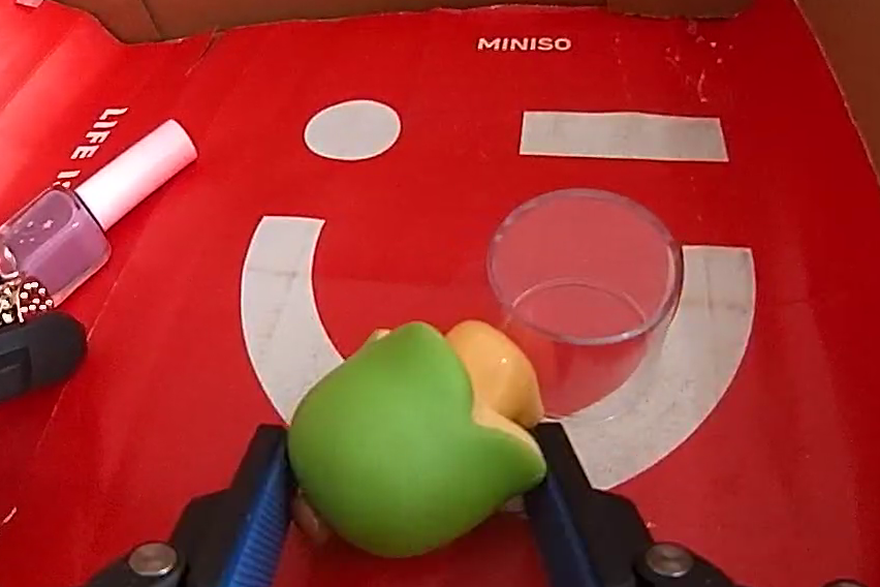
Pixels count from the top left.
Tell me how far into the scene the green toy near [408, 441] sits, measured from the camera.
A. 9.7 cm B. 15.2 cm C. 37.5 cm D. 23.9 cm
A
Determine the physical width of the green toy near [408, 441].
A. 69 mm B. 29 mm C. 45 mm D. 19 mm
C
